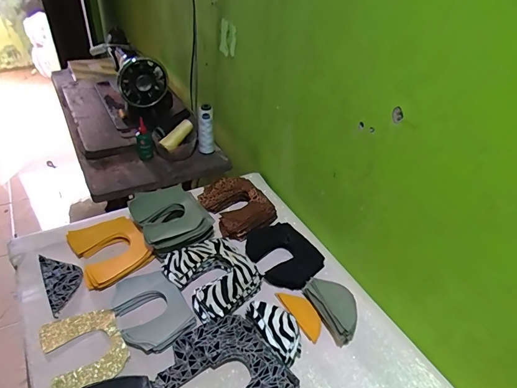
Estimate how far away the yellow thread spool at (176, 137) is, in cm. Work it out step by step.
Edges: (164, 148), (192, 123)
True size: about 10.5 cm
Size in the image = sqrt((192 - 164)^2 + (148 - 123)^2) = 38 px
Focal length: about 370 px
Depth = focal length * true size / size in the image = 370 * 10.5 / 38 = 102.2 cm
